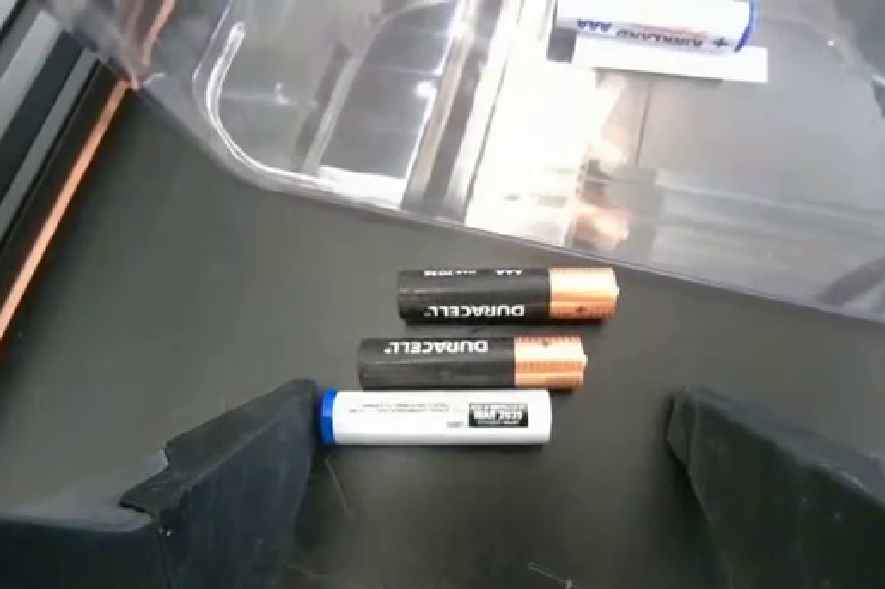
- How far is the white battery located at (x=435, y=419) from the end of the gripper fingers, in centimeters? Tell me briefly.
- It's 1.6 centimeters.
